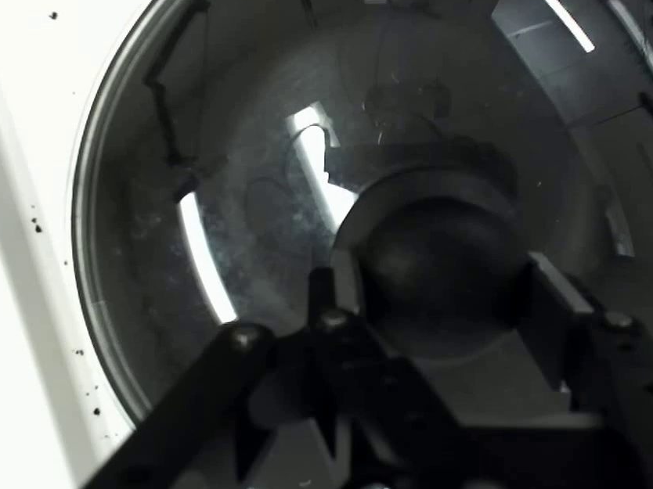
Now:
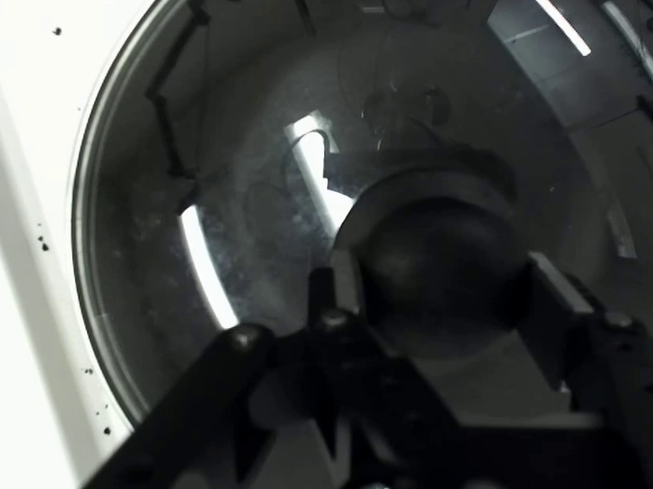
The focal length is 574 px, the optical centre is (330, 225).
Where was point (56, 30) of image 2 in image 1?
[53, 15]
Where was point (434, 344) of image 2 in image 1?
moved
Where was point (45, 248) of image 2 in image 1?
[39, 230]
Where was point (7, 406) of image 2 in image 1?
[0, 386]
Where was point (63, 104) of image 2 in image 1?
[58, 89]
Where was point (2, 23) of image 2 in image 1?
[0, 7]
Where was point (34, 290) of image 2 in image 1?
[27, 272]
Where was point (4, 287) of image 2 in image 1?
out of view
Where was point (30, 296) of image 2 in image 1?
[24, 278]
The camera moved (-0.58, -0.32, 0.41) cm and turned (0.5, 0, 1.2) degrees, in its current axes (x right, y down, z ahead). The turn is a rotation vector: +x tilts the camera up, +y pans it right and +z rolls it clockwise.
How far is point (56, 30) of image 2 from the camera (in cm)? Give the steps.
Same point in image 1: (53, 15)
Lens distortion: small
Corrected for the turn = (53, 15) rotated by (-0.5, 0, -1.2) degrees = (50, 26)
Parallax in x = 50 − 56 = -6 px, too small to triangulate
Estimated depth ≈ 30.1 cm
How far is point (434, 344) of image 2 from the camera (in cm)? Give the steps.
Same point in image 1: it moved, so can't triangulate
Estimated depth ≈ 15.5 cm
